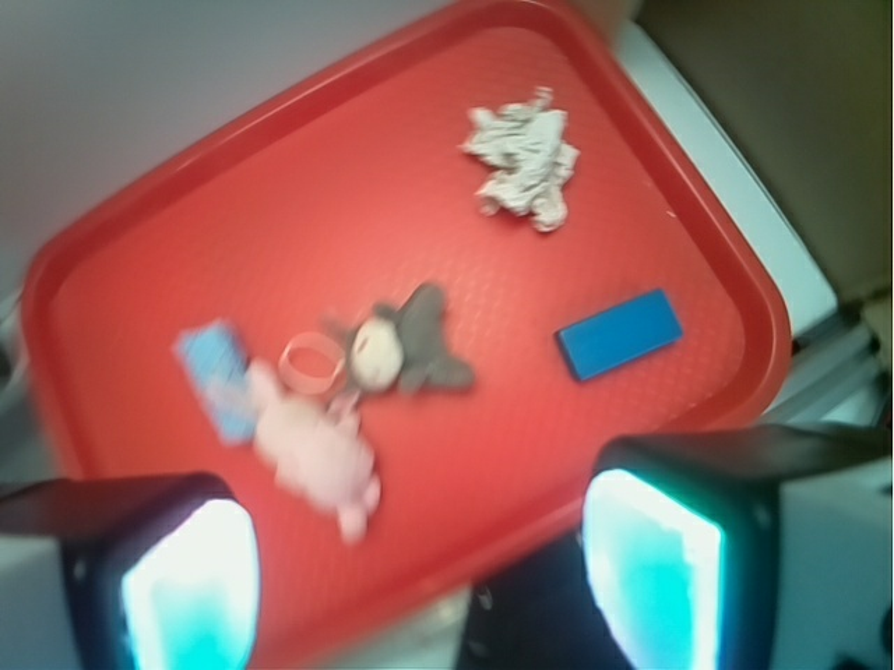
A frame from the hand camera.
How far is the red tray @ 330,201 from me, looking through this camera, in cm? 28.4 centimeters.
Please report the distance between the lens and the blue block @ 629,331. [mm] 246 millimeters.
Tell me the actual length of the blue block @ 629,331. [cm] 6.4 centimeters.
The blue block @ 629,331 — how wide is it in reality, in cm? 2.9 centimeters.
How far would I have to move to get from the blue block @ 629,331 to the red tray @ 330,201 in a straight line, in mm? 191 millimeters.
